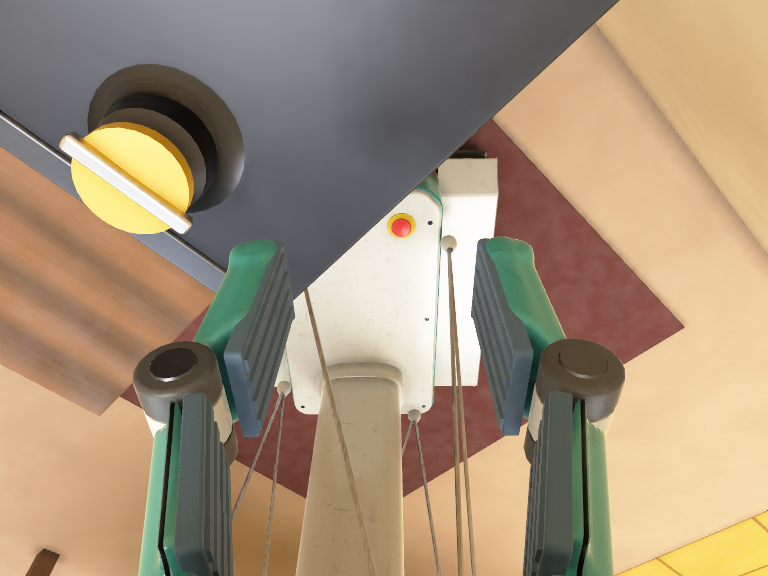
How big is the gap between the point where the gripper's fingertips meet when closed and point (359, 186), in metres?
0.119

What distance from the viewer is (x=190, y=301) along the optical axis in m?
0.330

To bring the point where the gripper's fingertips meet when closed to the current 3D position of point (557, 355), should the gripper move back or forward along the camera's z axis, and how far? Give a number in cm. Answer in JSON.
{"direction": "back", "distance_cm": 3.5}

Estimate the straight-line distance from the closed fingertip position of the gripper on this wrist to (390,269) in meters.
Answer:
0.840

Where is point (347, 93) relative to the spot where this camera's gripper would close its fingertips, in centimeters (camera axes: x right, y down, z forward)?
(-1.4, -8.3, 8.4)

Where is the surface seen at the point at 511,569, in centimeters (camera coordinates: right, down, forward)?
(45.4, 100.2, 196.6)

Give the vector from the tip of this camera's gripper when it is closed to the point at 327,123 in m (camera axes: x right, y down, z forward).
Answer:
(-0.023, -0.073, 0.091)

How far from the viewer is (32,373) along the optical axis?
36.6cm

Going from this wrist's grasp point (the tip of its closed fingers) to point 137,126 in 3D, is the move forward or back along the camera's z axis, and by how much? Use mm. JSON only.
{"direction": "forward", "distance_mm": 56}

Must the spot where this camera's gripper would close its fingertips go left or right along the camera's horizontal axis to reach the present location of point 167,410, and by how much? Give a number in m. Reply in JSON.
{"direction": "left", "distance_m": 0.038}

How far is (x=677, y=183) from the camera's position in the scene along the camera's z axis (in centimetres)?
111.9

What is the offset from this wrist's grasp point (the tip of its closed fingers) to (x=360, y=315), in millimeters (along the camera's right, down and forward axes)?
(-43, 47, 898)

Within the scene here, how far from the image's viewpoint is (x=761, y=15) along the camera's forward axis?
359 mm

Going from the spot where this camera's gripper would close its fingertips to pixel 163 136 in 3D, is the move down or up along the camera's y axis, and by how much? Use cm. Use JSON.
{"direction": "up", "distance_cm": 5.9}

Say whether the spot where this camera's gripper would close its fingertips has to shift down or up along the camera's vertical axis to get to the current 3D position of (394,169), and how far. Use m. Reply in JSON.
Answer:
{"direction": "up", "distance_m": 0.056}

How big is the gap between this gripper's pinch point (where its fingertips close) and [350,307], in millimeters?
890

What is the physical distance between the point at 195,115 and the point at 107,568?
227.0cm

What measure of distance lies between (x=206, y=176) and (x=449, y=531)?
1.850m

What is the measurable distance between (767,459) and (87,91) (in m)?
1.945

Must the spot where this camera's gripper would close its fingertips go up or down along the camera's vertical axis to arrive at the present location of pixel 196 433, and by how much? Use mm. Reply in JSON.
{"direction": "down", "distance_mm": 19}
